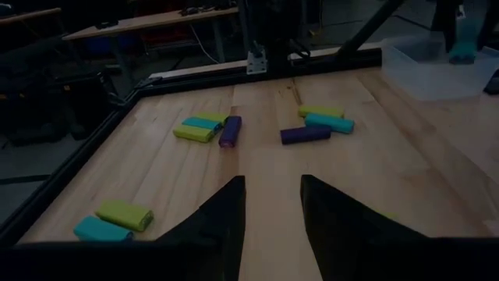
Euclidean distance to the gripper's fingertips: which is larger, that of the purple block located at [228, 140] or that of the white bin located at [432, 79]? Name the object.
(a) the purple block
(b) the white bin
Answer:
b
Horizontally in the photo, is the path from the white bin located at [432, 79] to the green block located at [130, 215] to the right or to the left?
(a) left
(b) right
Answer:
a
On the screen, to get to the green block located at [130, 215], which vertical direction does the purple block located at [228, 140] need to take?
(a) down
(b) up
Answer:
a
